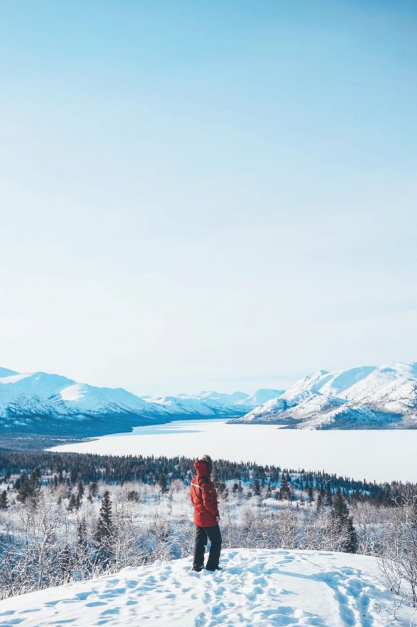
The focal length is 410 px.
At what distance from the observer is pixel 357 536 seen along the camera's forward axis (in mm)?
66658

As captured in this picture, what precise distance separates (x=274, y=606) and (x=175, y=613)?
2189 millimetres

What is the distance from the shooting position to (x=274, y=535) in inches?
2508

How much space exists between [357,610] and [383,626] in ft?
2.57

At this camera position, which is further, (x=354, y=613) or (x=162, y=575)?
(x=162, y=575)

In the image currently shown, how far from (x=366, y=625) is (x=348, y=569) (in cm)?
386

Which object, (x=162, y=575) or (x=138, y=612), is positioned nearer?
(x=138, y=612)

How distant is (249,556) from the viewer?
1333cm

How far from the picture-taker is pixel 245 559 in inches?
512

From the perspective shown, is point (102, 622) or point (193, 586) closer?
point (102, 622)

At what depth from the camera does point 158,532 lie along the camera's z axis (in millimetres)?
51135

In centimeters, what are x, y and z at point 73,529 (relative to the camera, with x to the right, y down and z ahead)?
(-2232, 3575, 6734)

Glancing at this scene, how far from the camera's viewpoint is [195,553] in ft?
38.5

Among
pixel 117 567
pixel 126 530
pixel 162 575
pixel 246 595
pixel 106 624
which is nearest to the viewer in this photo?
pixel 106 624

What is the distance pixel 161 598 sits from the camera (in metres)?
9.55

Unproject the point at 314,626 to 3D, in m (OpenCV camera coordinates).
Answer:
(2.11, 6.26, 8.20)

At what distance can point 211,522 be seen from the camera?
1166cm

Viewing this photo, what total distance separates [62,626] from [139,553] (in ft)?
151

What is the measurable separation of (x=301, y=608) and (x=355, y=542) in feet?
208

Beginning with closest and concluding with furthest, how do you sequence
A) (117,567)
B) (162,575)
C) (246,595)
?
1. (246,595)
2. (162,575)
3. (117,567)

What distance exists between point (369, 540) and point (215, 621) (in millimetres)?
64303

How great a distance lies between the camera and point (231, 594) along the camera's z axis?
9.76m

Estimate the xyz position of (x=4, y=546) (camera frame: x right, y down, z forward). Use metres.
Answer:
(-28.70, 32.93, 57.49)
